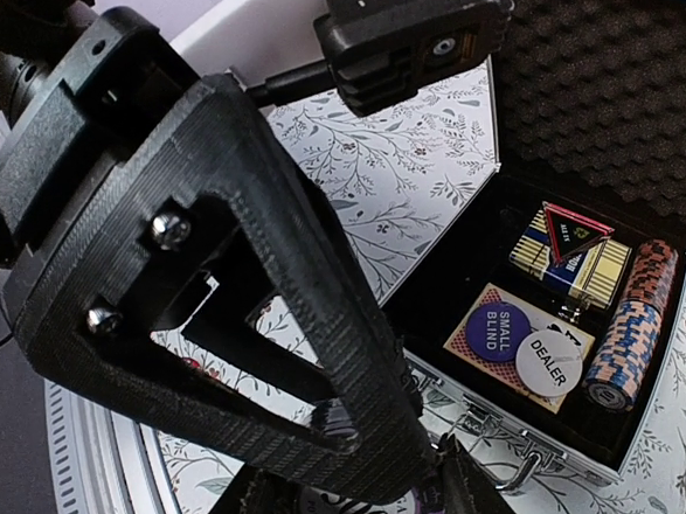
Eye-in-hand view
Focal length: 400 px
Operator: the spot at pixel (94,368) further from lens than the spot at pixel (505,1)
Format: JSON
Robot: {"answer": false}
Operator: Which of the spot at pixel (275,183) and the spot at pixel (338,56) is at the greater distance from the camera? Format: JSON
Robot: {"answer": "spot at pixel (338,56)"}
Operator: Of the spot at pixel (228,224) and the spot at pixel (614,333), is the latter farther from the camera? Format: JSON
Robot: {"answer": true}
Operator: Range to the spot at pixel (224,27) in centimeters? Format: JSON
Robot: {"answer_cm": 8.4}
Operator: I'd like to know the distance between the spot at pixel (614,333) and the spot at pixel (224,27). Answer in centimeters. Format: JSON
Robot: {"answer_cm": 27.2}
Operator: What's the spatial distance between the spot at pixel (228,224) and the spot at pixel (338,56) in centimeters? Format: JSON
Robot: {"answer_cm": 4.9}
